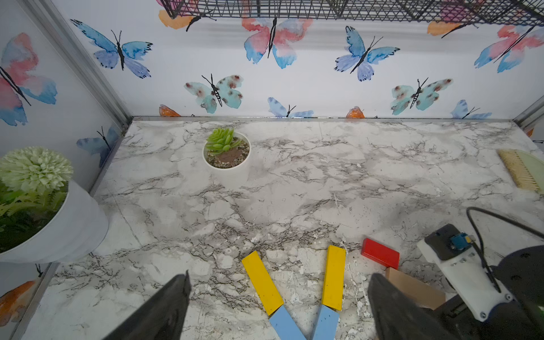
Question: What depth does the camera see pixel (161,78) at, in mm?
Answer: 473 mm.

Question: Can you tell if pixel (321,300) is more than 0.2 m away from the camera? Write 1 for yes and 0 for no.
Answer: 1

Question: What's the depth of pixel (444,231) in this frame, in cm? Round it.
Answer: 24 cm.

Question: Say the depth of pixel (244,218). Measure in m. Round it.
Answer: 0.39 m.

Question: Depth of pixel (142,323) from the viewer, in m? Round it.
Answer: 0.06 m.

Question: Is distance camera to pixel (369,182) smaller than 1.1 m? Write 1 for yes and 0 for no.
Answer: 1

